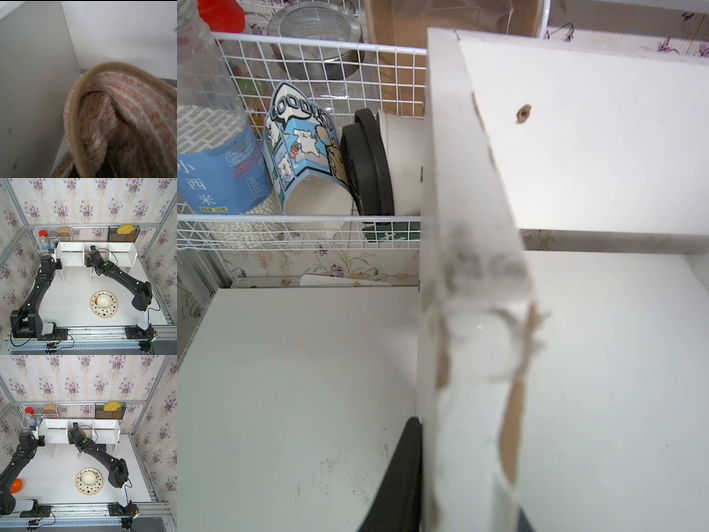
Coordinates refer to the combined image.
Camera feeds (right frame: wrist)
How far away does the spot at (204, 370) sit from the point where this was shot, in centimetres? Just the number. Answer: 38.1
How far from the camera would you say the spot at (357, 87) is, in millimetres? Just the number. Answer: 230
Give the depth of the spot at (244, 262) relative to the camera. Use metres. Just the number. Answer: 0.489
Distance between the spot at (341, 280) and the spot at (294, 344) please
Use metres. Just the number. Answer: 0.124
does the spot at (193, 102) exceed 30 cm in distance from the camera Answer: no
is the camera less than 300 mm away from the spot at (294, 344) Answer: no
